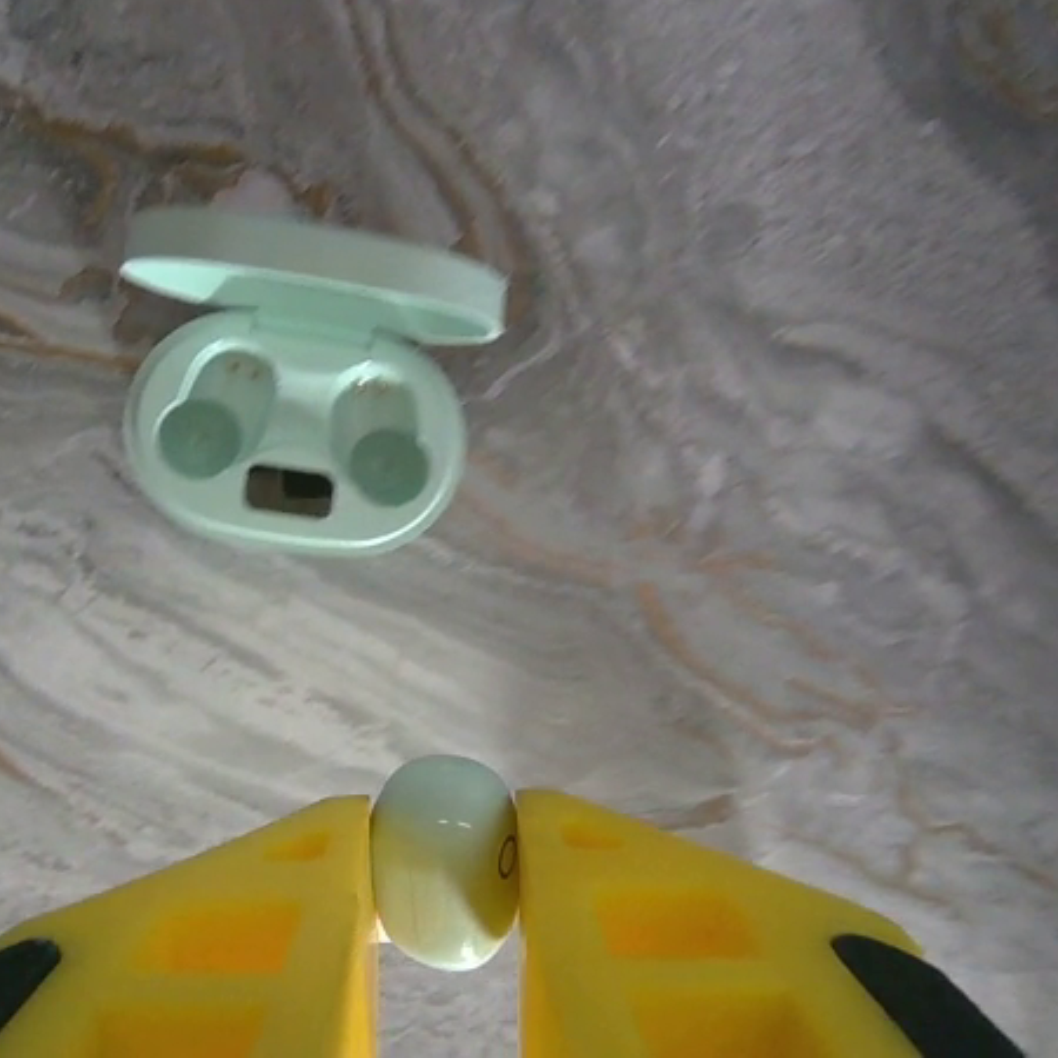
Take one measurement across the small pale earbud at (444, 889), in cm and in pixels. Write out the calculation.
Real size ≈ 1.9 cm
Endpoints: (440, 755), (447, 969)
Apparent size = √((447 - 440)² + (969 - 755)²) = 214 px
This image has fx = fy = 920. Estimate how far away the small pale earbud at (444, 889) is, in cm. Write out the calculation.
Depth = focal length · real size / apparent size = 920 · 1.9 / 214 = 8.2 cm
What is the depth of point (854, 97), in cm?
19.4
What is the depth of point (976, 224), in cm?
19.8
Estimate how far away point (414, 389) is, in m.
0.163
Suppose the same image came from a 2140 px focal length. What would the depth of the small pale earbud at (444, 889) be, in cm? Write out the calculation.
Depth = focal length · real size / apparent size = 2140 · 1.9 / 214 = 19.0 cm
